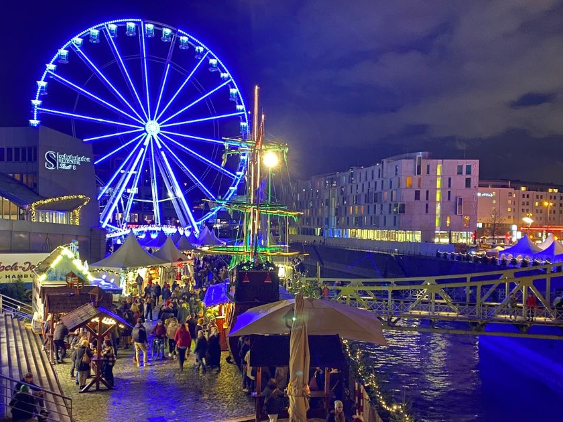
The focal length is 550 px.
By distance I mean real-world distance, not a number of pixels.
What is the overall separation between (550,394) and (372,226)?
58.9m

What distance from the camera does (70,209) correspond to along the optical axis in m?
37.1

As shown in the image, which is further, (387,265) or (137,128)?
(387,265)

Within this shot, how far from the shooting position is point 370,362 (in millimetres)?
19879

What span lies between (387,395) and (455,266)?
36.2 meters

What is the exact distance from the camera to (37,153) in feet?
125

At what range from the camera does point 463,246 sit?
184 feet

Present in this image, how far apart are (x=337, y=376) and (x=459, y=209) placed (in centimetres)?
6100

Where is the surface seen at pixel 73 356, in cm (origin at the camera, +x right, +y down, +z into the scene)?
(-478, 335, 1275)

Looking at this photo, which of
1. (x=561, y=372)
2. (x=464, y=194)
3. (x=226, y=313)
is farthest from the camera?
(x=464, y=194)

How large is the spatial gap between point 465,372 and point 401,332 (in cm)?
696

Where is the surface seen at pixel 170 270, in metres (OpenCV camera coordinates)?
(-6.01, 3.21, 30.02)

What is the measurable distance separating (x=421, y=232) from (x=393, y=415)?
61349mm

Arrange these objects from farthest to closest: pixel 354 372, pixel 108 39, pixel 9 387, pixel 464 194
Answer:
1. pixel 464 194
2. pixel 108 39
3. pixel 354 372
4. pixel 9 387

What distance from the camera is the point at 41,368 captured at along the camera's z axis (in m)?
12.9

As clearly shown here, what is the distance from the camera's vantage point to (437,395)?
61.7ft

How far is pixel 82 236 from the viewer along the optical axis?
1491 inches

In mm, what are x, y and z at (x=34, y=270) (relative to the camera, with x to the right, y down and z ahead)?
(-9406, 2260, 21129)

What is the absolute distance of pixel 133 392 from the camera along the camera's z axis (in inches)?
453

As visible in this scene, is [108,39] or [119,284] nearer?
[119,284]

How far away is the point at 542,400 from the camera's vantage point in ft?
65.8

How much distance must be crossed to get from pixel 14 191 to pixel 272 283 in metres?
26.4

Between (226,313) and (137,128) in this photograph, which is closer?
(226,313)
